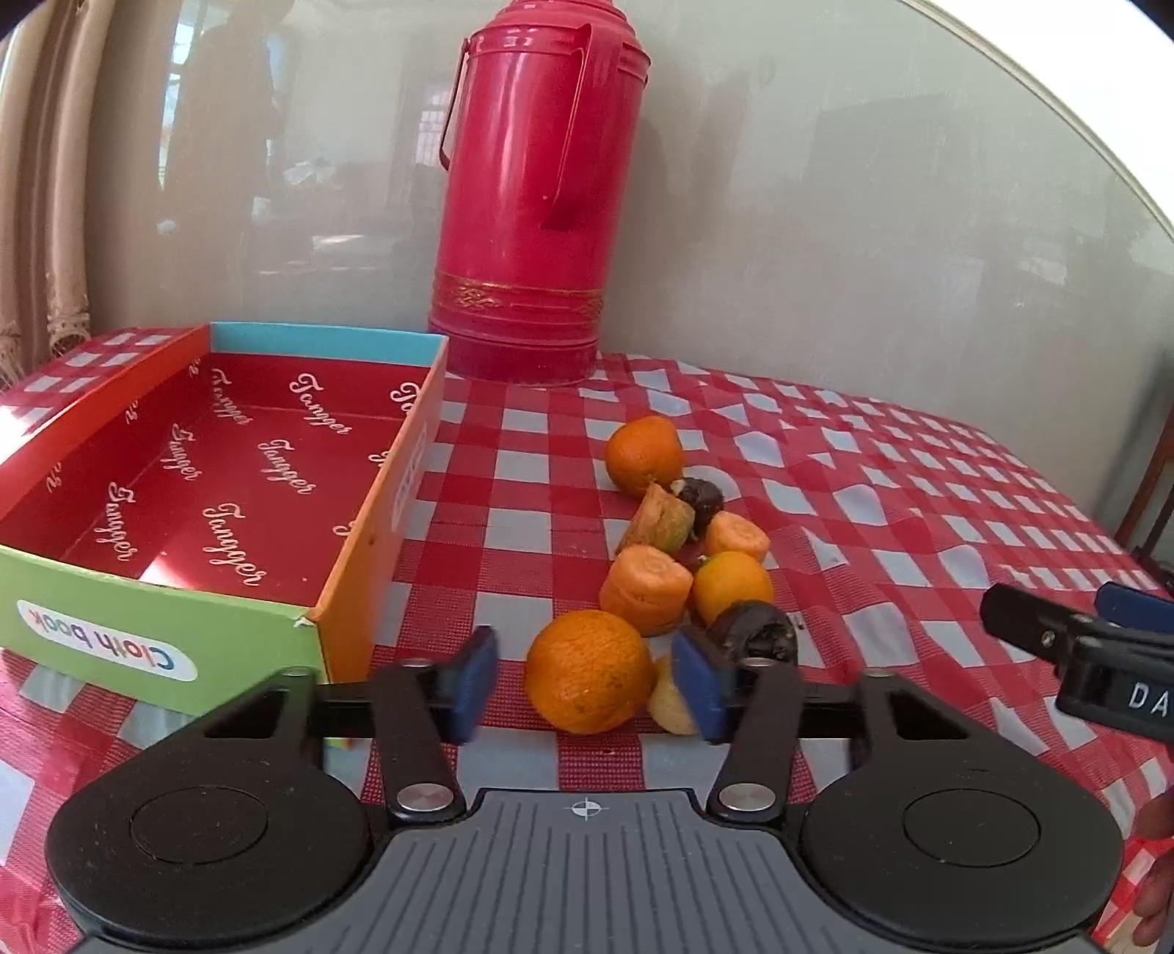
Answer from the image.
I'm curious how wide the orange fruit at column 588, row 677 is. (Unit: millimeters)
38 mm
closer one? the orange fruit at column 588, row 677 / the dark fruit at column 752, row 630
the orange fruit
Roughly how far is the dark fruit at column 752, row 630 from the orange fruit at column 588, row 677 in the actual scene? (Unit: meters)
0.061 m
